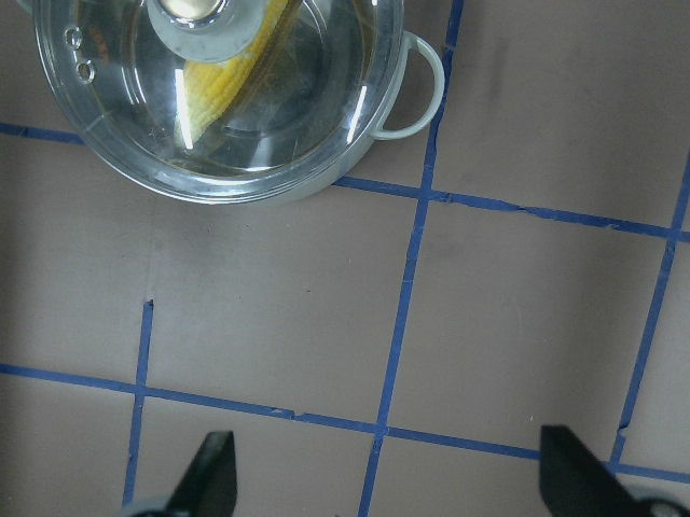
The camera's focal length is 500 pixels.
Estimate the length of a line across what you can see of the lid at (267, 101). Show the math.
Physical size ≈ 21.7 cm
Edge pixels: (59, 101), (387, 101)
Size in the image = 387 - 59 = 328 px
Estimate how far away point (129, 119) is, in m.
0.360
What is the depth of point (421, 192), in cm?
46.7
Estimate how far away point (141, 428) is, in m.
0.508
